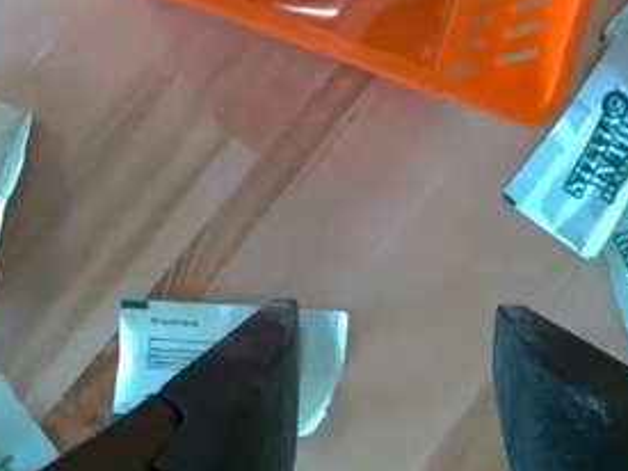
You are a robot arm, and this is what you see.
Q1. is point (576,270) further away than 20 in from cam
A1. No

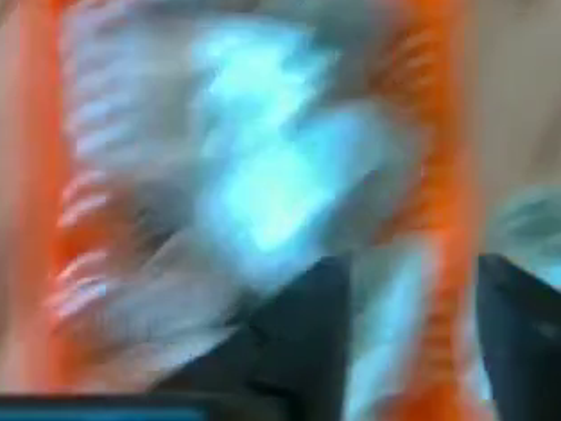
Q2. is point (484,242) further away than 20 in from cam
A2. No

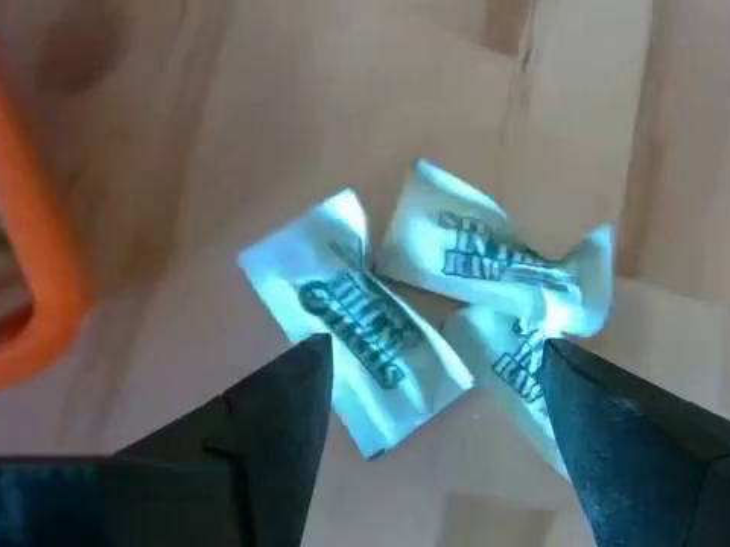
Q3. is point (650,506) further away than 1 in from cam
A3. Yes

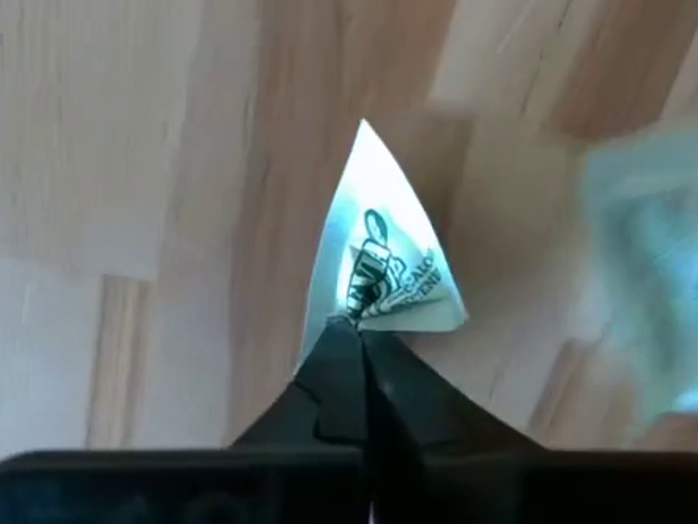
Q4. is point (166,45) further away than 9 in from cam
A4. No

